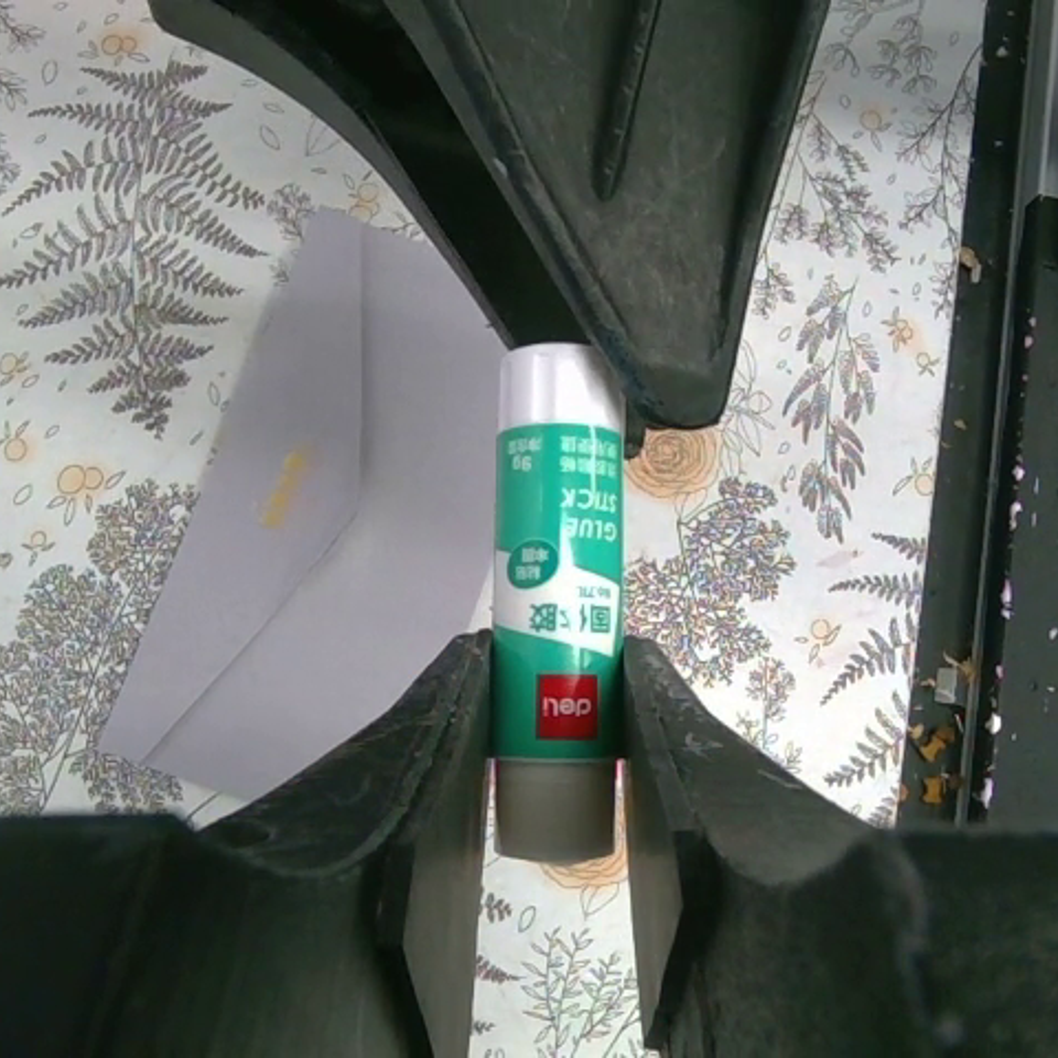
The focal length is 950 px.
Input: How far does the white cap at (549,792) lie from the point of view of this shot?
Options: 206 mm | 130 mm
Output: 130 mm
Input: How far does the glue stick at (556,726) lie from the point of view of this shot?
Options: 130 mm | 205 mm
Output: 130 mm
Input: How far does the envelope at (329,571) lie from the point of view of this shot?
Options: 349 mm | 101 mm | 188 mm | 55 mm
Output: 349 mm
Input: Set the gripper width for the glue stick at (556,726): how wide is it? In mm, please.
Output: 18 mm
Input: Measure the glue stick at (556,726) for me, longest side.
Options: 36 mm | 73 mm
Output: 73 mm
